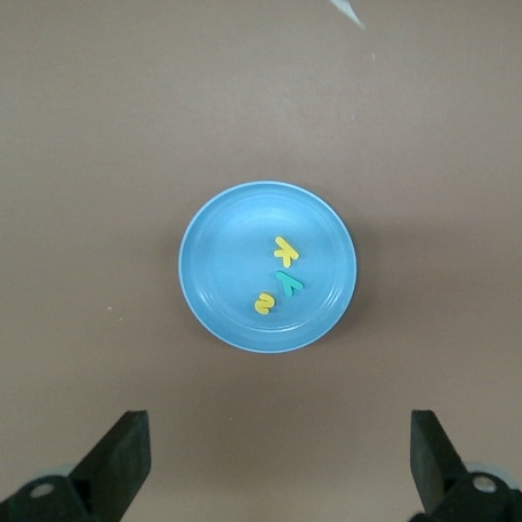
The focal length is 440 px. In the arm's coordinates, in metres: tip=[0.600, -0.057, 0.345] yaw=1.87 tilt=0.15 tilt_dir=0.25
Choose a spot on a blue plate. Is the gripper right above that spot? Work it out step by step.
Blue plate: at (227, 272)
Going straight down, the gripper lands at: (302, 234)
Offset right in the image ~ -0.087 m
Offset up in the image ~ -0.043 m
Image right, in the arm's axes = (cos(yaw), sin(yaw)) = (cos(1.87), sin(1.87)) = (-0.295, 0.956)
Image up, in the arm's axes = (-sin(yaw), cos(yaw)) = (-0.956, -0.295)
Move = offset right * image right + offset up * image up = -0.087 * (-0.295, 0.956) + (-0.043) * (-0.956, -0.295) = (0.067, -0.070) m
New position = tip + move = (0.600, -0.057) + (0.067, -0.070) = (0.667, -0.127) m
Distance to move = sqrt(0.067**2 + (-0.070)**2) = 0.097 m
Lined up (within 0.02 m)? 0.097 >= 0.02, so no
